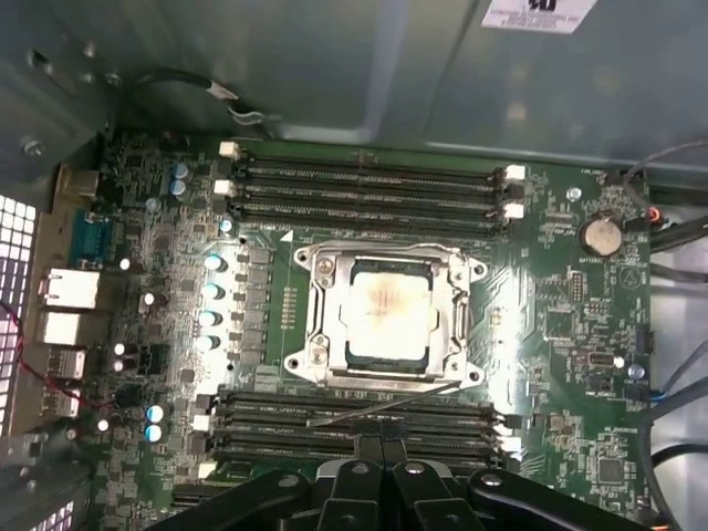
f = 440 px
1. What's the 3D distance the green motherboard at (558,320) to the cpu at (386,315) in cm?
9.5 cm
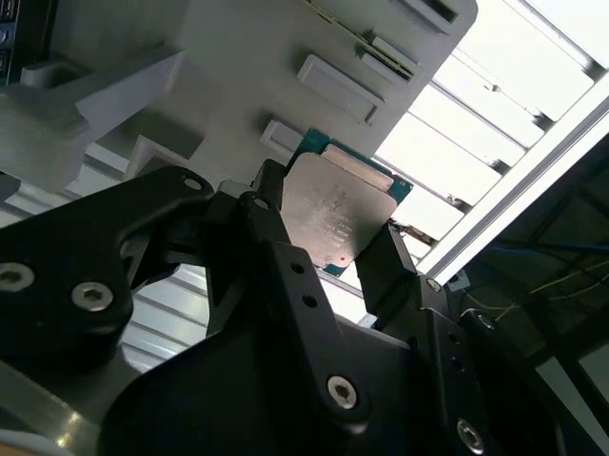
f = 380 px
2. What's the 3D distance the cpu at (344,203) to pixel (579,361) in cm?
138.5 cm
